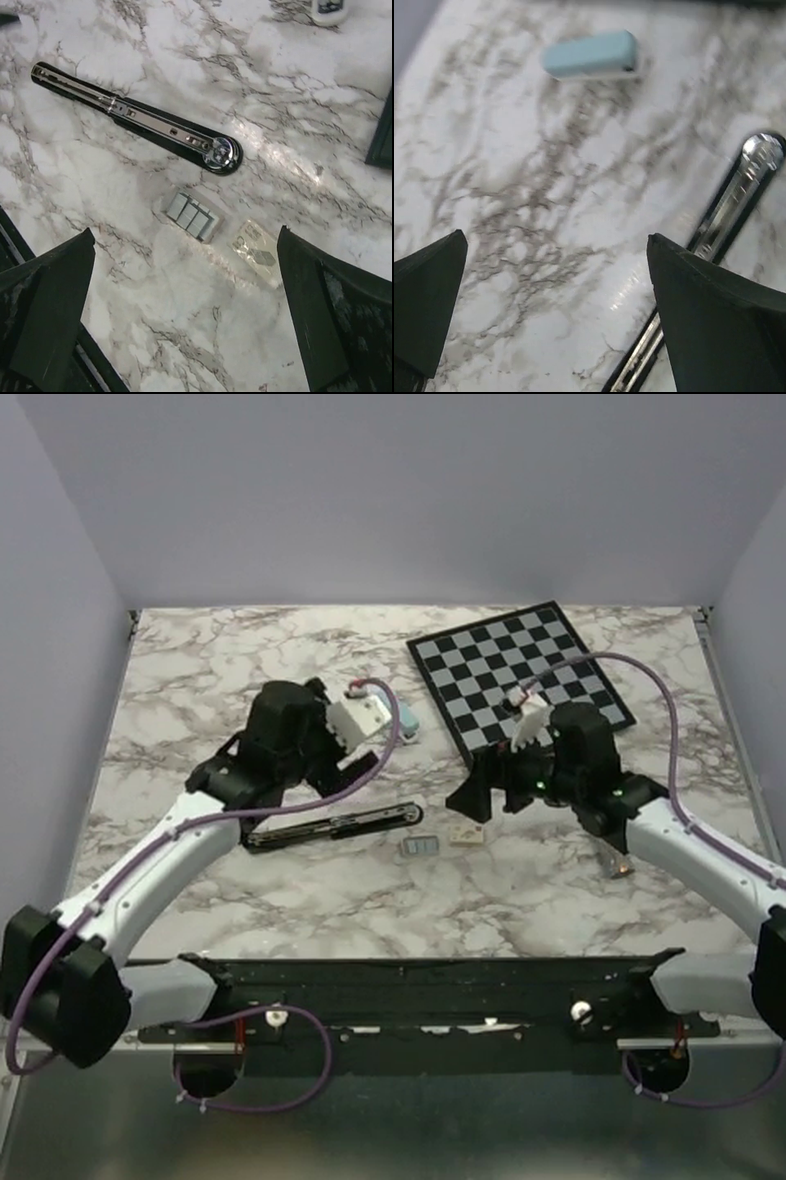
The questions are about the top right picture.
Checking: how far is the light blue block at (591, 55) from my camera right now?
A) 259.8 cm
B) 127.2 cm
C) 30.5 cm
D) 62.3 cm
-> C
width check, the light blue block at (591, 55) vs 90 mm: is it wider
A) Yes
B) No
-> B
